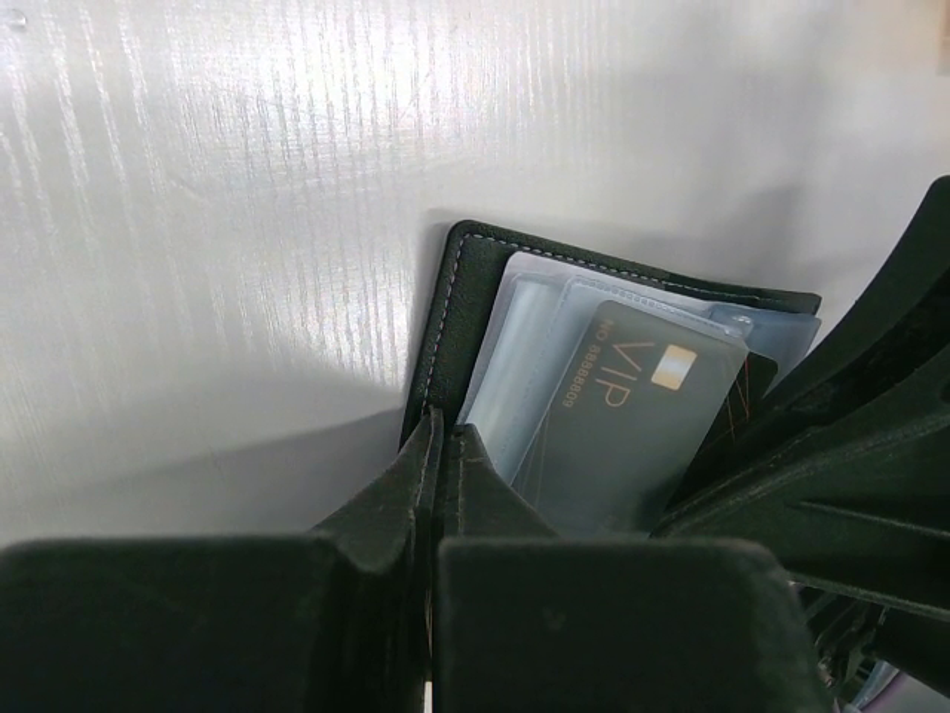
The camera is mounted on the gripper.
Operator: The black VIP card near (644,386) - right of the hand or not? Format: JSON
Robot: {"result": true}
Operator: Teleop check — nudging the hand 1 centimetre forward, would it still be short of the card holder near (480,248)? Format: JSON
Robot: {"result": true}
